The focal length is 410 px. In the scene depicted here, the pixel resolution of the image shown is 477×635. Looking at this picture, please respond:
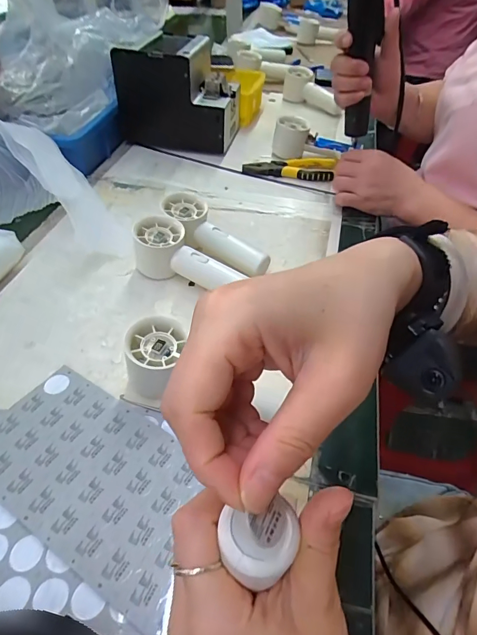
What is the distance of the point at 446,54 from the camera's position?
4.606 feet

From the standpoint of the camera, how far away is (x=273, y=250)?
1.717ft

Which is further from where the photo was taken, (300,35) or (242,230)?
(300,35)

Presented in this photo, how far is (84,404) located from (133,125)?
51.3 cm

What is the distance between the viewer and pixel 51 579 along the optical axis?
27.2 centimetres

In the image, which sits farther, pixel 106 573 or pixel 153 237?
pixel 153 237

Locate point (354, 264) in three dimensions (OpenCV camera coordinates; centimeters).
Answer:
(4.8, -2.2, 17.1)

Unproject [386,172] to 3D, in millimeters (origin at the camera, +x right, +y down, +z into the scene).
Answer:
(199, -195, 550)

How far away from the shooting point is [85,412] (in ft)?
1.158

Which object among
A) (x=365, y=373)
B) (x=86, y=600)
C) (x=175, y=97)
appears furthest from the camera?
(x=175, y=97)

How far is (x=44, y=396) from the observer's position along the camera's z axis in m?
0.365

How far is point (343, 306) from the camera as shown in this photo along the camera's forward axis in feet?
0.511

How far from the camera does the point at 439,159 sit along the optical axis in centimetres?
54.9

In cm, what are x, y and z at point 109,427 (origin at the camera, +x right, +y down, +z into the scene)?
(-10.8, 9.2, 34.3)

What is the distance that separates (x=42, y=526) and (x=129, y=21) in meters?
0.745

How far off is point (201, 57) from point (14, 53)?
0.330 meters

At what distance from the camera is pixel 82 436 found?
33.7 centimetres

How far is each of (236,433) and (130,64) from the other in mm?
641

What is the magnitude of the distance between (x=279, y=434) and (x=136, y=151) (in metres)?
0.662

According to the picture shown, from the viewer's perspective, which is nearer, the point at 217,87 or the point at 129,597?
the point at 129,597

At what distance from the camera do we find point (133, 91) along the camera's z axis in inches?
25.34

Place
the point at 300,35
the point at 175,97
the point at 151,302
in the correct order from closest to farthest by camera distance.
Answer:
1. the point at 151,302
2. the point at 175,97
3. the point at 300,35

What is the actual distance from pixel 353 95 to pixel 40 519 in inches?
23.27
